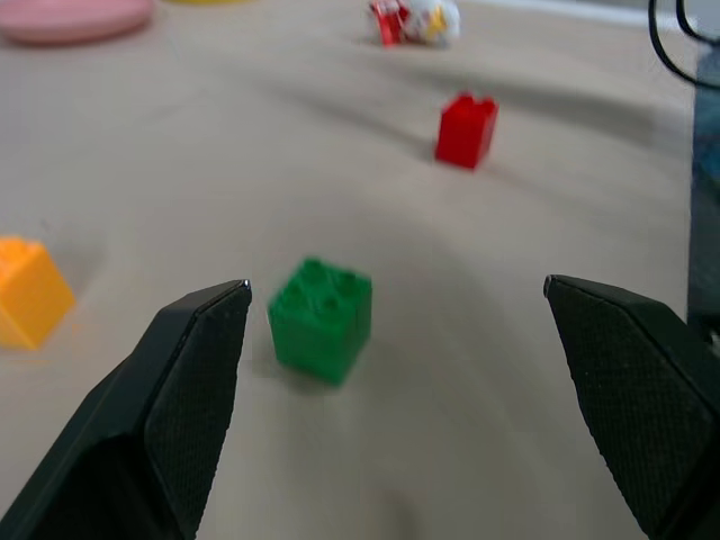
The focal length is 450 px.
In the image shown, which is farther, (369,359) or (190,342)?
(369,359)

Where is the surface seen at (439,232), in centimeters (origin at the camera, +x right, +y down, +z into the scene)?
(4.7, -2.1, 26.7)

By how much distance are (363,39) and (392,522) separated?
1.731ft

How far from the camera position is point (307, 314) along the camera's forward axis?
168mm

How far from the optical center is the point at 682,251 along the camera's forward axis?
10.10 inches

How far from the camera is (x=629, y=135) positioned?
35.9 cm

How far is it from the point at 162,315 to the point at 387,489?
4.57 inches

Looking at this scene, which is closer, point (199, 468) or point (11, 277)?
point (199, 468)

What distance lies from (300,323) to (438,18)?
44.5 cm

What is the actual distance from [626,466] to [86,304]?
0.796ft

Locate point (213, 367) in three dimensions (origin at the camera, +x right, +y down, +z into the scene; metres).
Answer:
(-0.026, 0.017, 0.077)

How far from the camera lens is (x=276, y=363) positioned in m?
0.198

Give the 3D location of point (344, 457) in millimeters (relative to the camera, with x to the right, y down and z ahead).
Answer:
(-6, 71, 166)

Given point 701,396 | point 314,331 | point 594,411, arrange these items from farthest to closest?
point 314,331 > point 594,411 > point 701,396

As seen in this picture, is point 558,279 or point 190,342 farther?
point 558,279

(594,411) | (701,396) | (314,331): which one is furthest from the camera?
(314,331)

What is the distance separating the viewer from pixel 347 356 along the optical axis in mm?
183

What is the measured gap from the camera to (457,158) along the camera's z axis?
310 mm

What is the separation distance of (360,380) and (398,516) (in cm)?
5.8

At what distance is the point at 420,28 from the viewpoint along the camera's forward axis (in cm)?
49.4

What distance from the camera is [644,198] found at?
29.4 centimetres

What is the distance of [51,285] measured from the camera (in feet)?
0.679

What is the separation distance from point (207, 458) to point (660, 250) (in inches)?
10.83
